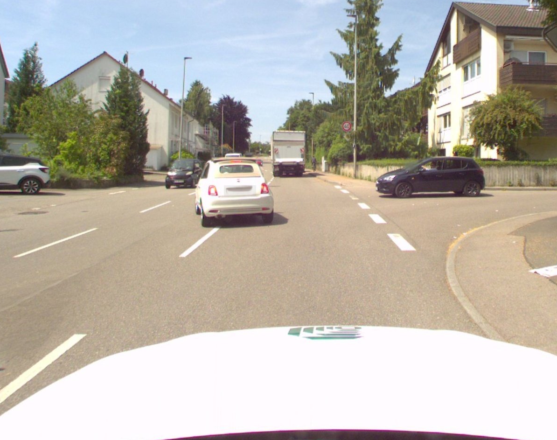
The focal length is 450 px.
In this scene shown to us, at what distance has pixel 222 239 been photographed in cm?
883

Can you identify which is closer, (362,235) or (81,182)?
(362,235)

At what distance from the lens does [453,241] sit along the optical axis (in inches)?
309

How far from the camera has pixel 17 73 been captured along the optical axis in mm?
37399

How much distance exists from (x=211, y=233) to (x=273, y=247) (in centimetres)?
209

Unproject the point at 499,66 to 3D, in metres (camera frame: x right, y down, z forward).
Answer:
(12.38, -8.42, 23.40)

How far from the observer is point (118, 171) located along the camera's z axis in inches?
991

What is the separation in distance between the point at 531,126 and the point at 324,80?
17.6 meters

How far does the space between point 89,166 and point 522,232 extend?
2191cm

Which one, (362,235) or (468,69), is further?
(468,69)

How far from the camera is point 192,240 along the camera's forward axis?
28.7 ft

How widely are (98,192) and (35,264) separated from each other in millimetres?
16156

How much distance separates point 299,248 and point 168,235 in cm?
315

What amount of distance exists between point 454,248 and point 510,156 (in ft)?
54.0

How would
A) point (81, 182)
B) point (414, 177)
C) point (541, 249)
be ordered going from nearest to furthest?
point (541, 249)
point (414, 177)
point (81, 182)

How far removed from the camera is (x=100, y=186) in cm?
2347

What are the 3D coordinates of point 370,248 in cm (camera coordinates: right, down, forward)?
(153, 44, 746)

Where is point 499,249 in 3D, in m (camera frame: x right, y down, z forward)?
(3.42, 0.44, 6.82)

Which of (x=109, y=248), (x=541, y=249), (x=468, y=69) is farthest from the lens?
(x=468, y=69)

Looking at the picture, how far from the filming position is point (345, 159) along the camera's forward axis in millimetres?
34235

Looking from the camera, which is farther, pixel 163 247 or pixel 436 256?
pixel 163 247

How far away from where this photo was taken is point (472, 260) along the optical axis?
6.28 meters

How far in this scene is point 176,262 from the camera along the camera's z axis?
6942 millimetres
